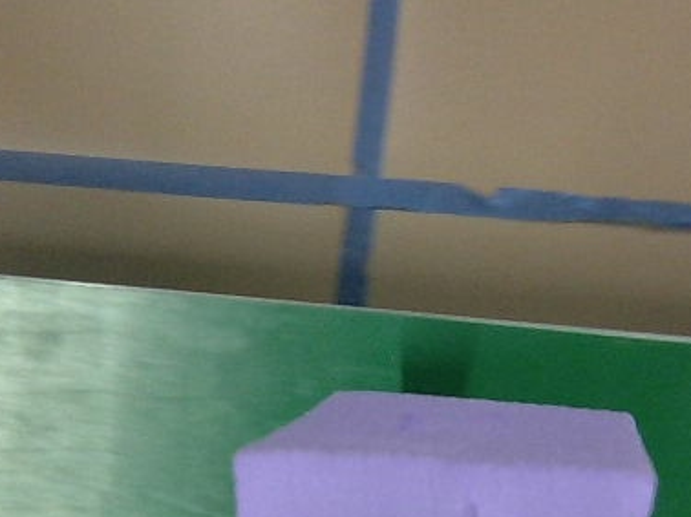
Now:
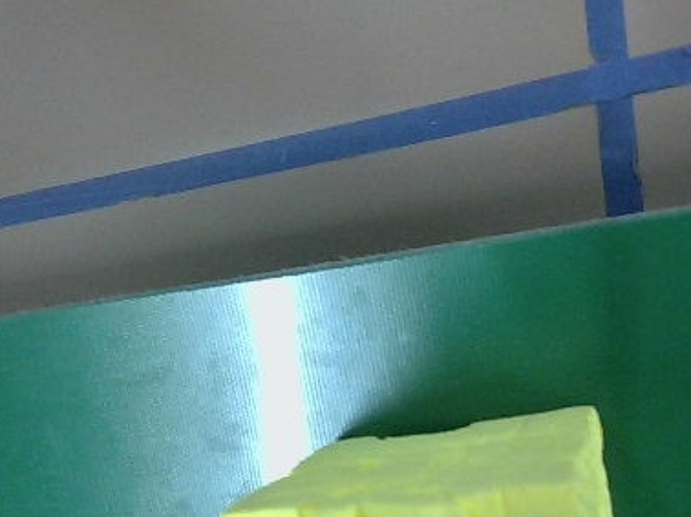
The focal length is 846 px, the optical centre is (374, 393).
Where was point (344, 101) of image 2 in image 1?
[127, 139]
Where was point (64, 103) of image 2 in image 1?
out of view
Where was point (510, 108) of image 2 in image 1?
[274, 190]
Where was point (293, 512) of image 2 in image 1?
moved
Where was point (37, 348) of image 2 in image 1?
out of view
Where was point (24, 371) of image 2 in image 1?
out of view
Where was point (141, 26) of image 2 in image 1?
out of view
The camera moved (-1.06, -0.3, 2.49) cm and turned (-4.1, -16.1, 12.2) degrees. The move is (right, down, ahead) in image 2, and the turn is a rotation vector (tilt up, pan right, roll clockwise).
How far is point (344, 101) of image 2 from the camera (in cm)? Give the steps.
In image 1: (127, 139)
Lens distortion: small
Corrected for the turn = (127, 139) rotated by (4.1, 16.1, -12.2) degrees = (315, 118)
Disparity in x = 315 - 344 = -29 px
Pixels from centre = 315 - 374 = -59 px
Depth = (focal length · move right - pixels from centre · move ahead) / disparity = (846 · (-1.06) - (-59) · 2.49) / (-29) = (-896.76 - (-146.91)) / (-29) = -749.85 / (-29) = 25.9 cm
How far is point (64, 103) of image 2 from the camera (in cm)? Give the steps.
In image 1: out of view, so can't triangulate
Depth by eye ≈ 28.2 cm
